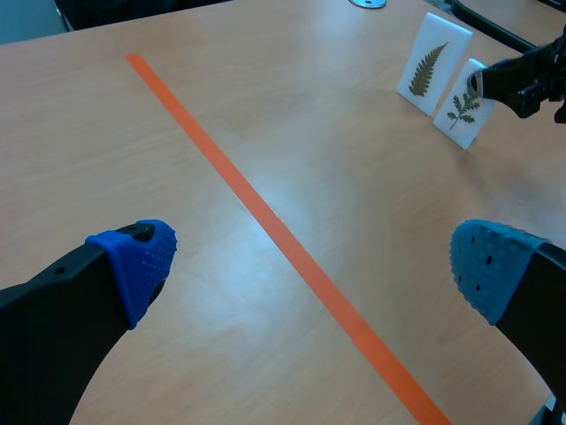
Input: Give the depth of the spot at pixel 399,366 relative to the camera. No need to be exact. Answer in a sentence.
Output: The distance between the lens and the spot at pixel 399,366 is 27 centimetres.
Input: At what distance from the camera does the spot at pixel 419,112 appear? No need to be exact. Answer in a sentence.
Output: Seen from the camera, the spot at pixel 419,112 lies at a depth of 45 centimetres.
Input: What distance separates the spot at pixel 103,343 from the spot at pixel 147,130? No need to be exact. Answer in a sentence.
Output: The real-world distance between the spot at pixel 103,343 and the spot at pixel 147,130 is approximately 35 centimetres.
